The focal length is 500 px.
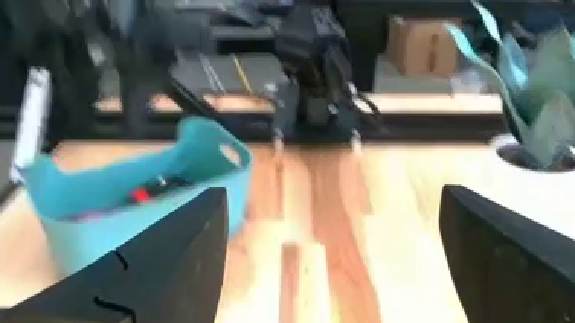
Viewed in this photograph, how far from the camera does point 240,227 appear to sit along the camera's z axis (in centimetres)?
52.7

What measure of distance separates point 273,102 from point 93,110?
27.4cm

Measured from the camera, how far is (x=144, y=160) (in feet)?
1.841

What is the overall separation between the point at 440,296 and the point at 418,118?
359 mm

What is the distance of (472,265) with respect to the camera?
0.091m

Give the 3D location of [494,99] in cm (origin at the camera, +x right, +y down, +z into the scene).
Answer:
(34.1, -10.2, 80.3)

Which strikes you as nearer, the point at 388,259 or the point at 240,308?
the point at 240,308

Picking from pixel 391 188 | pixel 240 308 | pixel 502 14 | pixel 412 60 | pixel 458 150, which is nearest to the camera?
pixel 240 308

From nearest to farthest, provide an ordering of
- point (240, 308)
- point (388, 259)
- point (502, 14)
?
point (240, 308) < point (388, 259) < point (502, 14)

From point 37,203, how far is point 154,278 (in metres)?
0.504

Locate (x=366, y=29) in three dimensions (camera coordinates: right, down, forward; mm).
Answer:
(164, -274, 1005)

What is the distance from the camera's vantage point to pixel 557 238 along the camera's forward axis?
79mm

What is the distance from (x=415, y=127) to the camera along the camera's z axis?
2.339ft

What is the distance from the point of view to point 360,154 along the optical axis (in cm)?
66.7

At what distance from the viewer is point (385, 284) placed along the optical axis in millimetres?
455

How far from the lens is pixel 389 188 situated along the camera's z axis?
23.42 inches

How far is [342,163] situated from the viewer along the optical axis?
64.7 cm

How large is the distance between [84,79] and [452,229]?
0.672m

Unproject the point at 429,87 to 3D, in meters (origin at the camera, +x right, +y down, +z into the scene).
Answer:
(0.892, -0.467, 3.074)

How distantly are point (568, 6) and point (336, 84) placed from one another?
189.3 centimetres

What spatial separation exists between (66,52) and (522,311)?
2.241 ft

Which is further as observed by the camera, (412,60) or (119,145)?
(412,60)

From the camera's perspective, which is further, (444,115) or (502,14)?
(502,14)
